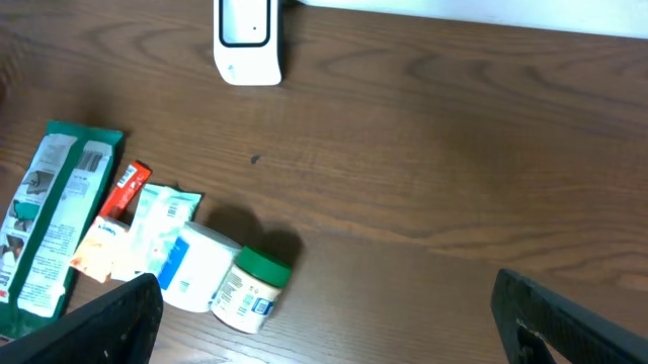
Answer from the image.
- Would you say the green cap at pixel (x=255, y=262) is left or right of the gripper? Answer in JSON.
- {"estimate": "left"}
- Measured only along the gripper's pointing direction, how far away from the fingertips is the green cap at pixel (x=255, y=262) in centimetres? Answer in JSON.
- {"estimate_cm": 22.8}
